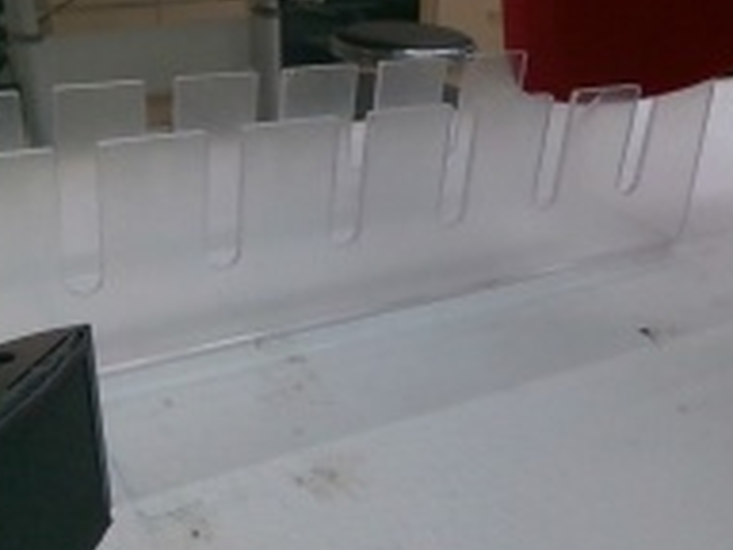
- Which is at less depth: the surface at (158, 360) or the surface at (131, 66)? Answer in JSON.
- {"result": "surface at (158, 360)"}
- what is distance of the surface at (250, 444) to the camera
Give it in centimetres. Answer in JSON.
- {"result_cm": 21.2}
- dist the surface at (250, 444) to the surface at (200, 315)? Give it in centimetres. Answer in JSON.
- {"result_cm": 4.9}
- Which has the larger depth value, the surface at (200, 315) or the surface at (689, 246)? Answer in JSON.
- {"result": "surface at (689, 246)"}
- Work out how much farther the surface at (670, 192) lies from the camera than the rack near (208, 231) does. Give it in centimetres. Answer in JSON.
- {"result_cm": 8.4}
